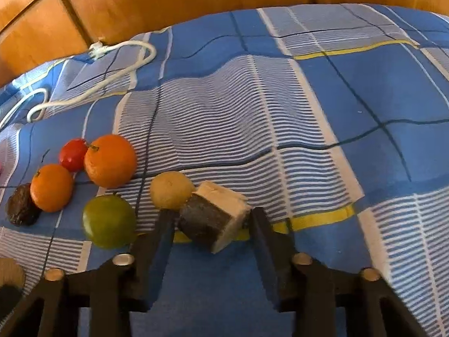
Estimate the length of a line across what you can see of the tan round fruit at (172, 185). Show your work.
Real span: about 2.5 cm
Edge pixels: (155, 206), (183, 174)
Span in the image = sqrt((183 - 155)^2 + (206 - 174)^2) = 43 px
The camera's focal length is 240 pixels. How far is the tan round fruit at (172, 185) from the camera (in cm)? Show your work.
Depth = focal length * real span / span in the image = 240 * 2.5 / 43 = 14.0 cm
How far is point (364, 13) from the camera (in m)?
0.24
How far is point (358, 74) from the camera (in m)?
0.17
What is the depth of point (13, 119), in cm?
32.4
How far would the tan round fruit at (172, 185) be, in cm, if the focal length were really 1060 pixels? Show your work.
Depth = focal length * real span / span in the image = 1060 * 2.5 / 43 = 61.6 cm
